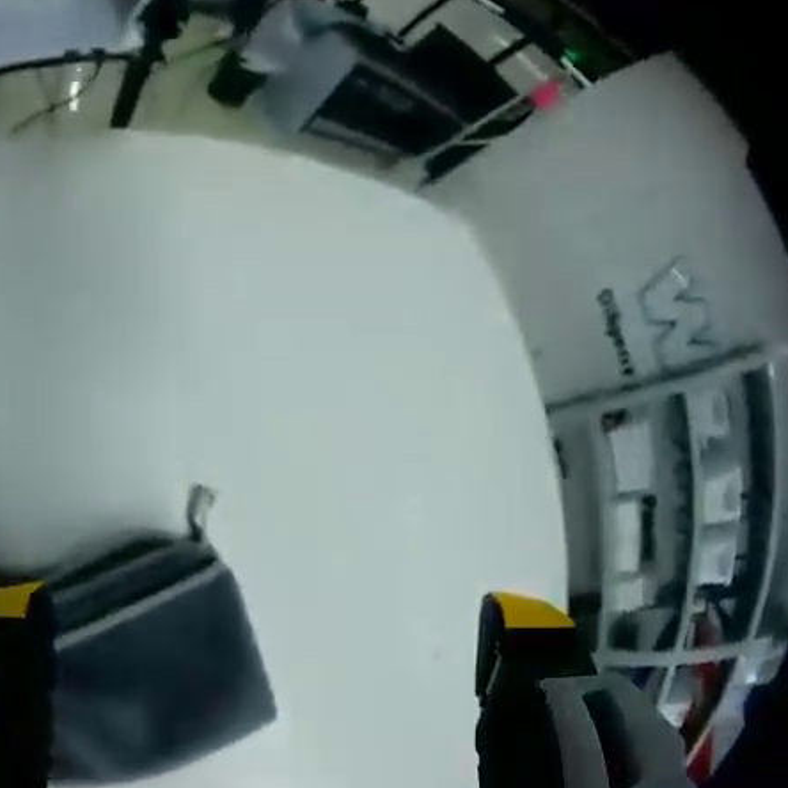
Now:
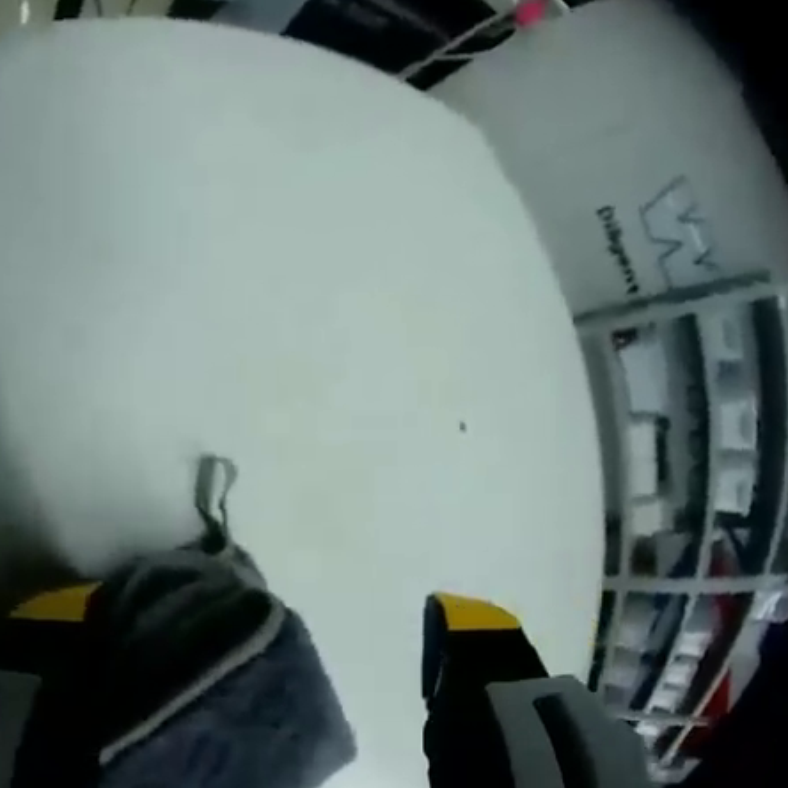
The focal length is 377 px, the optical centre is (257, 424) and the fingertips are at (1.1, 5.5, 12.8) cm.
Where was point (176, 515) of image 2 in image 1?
[166, 521]
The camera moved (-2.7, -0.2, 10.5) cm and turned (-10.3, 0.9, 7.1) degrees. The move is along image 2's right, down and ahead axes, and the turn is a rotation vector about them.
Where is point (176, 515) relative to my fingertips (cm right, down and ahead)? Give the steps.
Same point in image 1: (166, 521)
Lens distortion: too large to triangulate
Estimated depth ≈ 17.3 cm
Right of the camera ≈ -3.9 cm
Down from the camera ≈ 4.3 cm
Offset = (right, down, depth) − fingertips = (-3.9, 4.3, 17.3) − (1.1, 5.5, 12.8) = (-5.0, -1.2, 4.5) cm
Would closing now pinch that exact spot? no
